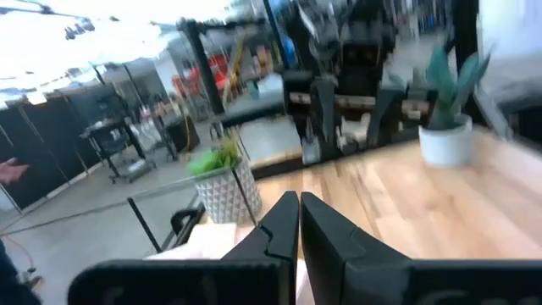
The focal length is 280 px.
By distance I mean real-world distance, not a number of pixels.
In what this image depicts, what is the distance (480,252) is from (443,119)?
0.292 m

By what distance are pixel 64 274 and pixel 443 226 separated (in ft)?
9.546

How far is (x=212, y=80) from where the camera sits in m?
1.065

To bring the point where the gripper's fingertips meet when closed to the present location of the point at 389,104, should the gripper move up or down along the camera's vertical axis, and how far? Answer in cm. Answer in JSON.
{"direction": "up", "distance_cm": 7.6}

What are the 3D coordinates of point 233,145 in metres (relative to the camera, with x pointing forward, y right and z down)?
(0.635, -0.092, -0.023)

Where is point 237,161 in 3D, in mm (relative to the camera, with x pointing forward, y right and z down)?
(606, -79, 13)

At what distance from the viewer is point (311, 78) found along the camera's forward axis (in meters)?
0.341

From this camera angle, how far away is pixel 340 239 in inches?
2.64

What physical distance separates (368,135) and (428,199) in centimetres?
26.5

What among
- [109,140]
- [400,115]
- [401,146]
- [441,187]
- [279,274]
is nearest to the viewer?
[279,274]

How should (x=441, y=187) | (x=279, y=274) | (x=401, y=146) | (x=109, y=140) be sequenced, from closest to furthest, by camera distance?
(x=279, y=274) < (x=441, y=187) < (x=401, y=146) < (x=109, y=140)

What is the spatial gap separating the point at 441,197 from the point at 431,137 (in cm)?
14.7

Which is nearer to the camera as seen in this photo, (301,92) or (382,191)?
(301,92)

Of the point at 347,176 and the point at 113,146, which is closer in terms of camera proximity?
the point at 347,176

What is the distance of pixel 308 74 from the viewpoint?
343 mm

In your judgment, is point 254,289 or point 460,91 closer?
point 254,289

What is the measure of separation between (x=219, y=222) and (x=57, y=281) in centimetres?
248.8

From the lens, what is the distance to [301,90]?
351mm

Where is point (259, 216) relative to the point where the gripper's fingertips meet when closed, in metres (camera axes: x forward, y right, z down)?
(0.500, -0.041, 0.117)

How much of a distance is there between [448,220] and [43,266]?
3339 mm

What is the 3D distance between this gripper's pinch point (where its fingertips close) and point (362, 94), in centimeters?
26.7

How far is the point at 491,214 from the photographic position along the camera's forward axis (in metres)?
0.402

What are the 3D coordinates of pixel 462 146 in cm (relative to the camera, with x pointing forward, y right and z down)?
(54.3, 37.8, -1.7)

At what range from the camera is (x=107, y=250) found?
2.440 metres

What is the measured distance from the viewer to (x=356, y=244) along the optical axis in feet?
0.212

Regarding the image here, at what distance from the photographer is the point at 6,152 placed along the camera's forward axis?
3.809 metres

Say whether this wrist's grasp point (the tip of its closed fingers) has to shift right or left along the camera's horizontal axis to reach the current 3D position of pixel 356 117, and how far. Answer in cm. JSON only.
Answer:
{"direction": "right", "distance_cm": 9.8}
